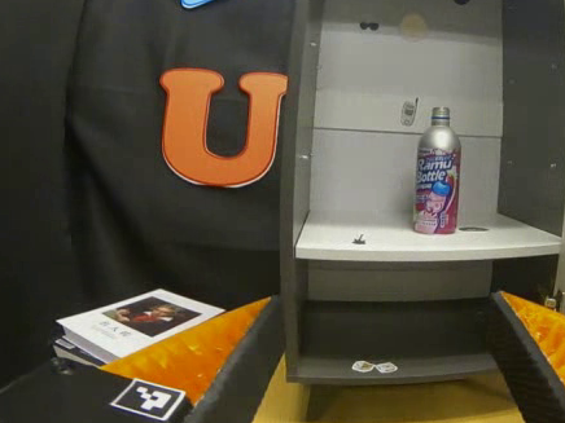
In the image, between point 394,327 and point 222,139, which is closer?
point 394,327

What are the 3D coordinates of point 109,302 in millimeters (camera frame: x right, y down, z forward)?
(-473, 293, 1030)

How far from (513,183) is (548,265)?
0.671ft

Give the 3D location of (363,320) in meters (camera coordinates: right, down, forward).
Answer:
(0.119, 0.204, 0.650)

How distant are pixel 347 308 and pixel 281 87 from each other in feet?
1.822

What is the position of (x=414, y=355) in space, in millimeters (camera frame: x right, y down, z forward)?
(162, 233, 524)

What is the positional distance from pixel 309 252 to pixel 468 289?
15.89 inches

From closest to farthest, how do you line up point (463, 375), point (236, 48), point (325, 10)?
point (463, 375) < point (325, 10) < point (236, 48)

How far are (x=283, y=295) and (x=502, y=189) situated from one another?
1.510 feet

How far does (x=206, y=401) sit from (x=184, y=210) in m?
0.874

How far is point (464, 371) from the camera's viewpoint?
0.464 m

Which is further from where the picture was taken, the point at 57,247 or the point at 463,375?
the point at 57,247

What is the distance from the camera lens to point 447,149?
510 millimetres

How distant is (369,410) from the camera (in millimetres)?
573

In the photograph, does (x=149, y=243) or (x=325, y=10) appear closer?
(x=325, y=10)

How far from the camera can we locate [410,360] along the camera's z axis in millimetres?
513

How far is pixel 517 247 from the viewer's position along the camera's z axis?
0.433 m

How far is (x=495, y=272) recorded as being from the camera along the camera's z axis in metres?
0.665

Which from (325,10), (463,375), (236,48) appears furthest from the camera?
(236,48)

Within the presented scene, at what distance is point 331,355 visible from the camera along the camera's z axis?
0.541 meters

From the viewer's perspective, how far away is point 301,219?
51.0 cm

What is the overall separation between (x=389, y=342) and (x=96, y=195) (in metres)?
0.770

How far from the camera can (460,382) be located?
61.7 cm
